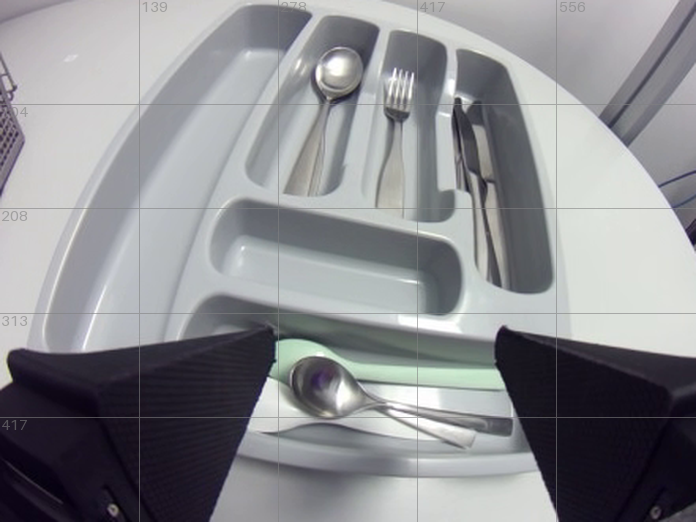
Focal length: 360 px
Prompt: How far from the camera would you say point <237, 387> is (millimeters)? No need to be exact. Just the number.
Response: 91

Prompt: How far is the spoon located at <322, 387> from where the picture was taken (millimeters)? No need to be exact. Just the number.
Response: 159

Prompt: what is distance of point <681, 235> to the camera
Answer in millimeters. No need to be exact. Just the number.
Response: 311

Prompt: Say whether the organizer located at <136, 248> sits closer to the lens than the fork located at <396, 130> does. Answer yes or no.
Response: Yes

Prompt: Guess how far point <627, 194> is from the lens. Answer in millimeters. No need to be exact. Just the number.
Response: 320

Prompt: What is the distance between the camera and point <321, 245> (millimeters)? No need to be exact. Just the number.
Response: 196

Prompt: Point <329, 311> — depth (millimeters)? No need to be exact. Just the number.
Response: 158

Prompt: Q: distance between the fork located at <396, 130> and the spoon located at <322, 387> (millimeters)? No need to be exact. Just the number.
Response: 211

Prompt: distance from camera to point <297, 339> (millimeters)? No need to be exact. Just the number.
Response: 173

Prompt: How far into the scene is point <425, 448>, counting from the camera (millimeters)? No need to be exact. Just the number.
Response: 164

